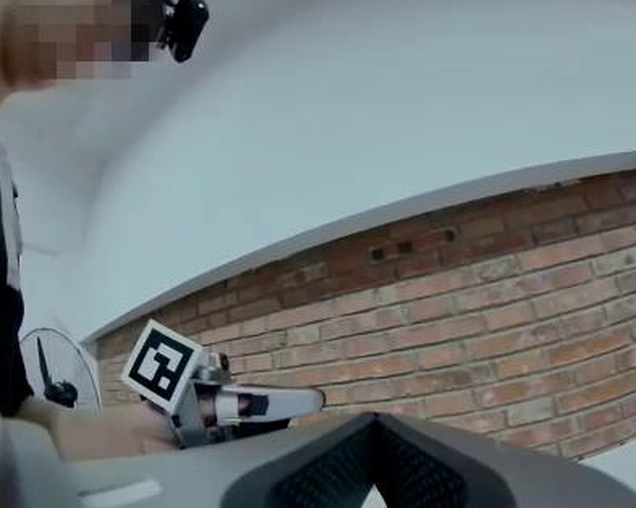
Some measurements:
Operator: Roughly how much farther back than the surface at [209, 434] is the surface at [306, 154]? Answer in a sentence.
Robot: Depth difference is 481 millimeters.
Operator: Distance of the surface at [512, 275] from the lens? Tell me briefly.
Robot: 448 millimeters or so.
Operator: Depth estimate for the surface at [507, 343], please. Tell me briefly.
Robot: Roughly 410 millimeters.
